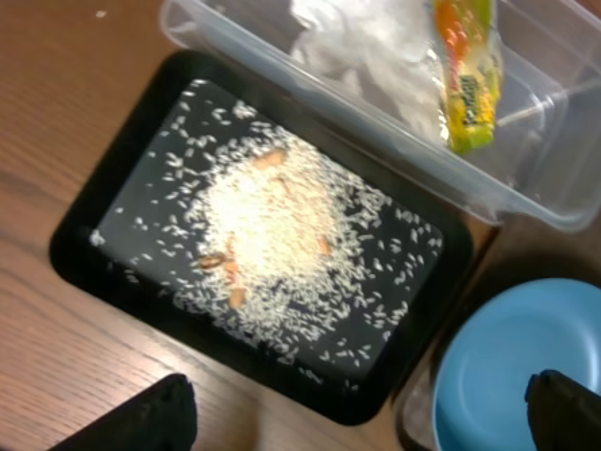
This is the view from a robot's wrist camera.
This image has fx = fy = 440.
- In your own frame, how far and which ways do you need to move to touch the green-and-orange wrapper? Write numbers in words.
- right: eight centimetres, then up: five centimetres, then forward: twenty-eight centimetres
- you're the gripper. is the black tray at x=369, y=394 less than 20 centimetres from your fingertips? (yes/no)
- no
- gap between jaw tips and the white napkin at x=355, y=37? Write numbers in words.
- thirty centimetres
